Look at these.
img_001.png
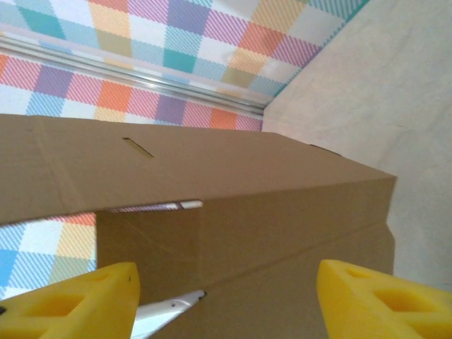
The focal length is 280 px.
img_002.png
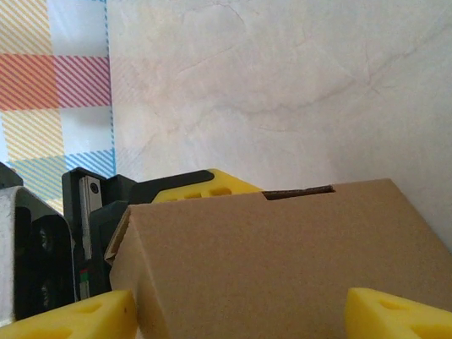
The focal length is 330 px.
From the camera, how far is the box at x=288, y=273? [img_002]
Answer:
103 mm.
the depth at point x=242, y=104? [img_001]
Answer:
Estimated at 935 mm.
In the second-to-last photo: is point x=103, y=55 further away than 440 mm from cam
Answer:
yes
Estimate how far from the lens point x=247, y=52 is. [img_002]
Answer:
Approximately 256 mm.
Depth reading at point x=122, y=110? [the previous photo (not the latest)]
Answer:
Roughly 849 mm from the viewpoint.
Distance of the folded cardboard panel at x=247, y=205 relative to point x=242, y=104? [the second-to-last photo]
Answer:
About 844 mm apart.
